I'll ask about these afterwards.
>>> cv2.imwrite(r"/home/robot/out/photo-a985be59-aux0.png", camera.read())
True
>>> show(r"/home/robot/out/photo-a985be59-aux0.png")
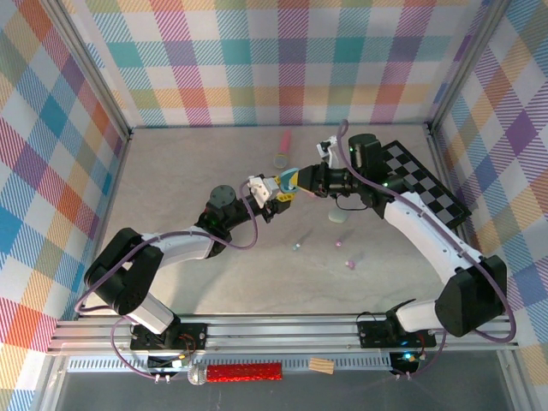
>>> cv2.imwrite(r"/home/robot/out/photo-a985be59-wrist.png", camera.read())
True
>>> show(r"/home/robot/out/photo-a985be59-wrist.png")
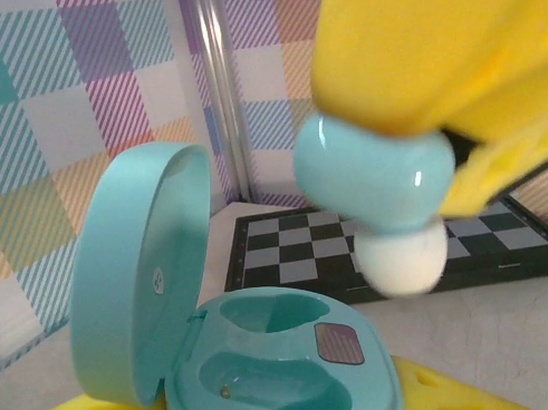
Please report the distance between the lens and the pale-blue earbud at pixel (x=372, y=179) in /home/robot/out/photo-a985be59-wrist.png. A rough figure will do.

Roughly 2 inches from the viewpoint.

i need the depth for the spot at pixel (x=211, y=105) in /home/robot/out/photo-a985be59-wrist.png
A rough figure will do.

Looks like 31 inches.

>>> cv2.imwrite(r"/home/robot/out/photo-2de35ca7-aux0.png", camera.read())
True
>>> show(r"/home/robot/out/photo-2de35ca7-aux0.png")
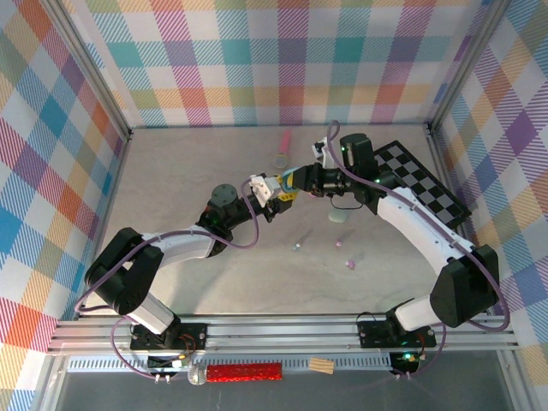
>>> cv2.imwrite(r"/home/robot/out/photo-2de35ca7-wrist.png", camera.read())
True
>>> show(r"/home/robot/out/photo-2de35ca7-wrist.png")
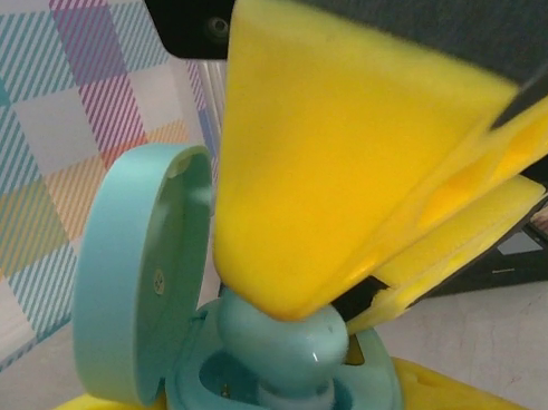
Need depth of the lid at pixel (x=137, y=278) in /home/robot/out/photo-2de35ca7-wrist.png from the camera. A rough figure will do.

Its depth is about 2 inches.

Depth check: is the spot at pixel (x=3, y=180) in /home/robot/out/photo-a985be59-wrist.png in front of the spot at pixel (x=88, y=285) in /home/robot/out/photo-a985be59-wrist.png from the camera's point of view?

no

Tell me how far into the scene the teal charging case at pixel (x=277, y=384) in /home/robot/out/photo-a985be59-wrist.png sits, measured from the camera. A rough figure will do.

Approximately 3 inches.

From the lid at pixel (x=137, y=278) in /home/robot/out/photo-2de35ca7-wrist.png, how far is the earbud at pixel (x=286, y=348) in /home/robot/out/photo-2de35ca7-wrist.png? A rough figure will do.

About 1 inch, straight-line.

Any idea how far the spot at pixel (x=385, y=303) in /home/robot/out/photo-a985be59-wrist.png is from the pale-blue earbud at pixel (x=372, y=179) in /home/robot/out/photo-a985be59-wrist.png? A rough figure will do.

About 17 inches, straight-line.

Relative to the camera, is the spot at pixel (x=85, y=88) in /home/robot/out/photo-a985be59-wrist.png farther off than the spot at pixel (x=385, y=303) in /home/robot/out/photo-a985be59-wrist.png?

yes

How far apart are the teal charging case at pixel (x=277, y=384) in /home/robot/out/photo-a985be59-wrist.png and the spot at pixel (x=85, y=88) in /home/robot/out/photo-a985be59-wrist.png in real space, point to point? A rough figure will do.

Looks like 23 inches.

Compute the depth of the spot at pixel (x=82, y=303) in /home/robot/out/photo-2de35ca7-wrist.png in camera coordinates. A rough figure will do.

It's 2 inches away.

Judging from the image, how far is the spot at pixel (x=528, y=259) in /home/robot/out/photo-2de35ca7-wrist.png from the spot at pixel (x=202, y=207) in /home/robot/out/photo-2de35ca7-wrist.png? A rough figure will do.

I'd say 17 inches.

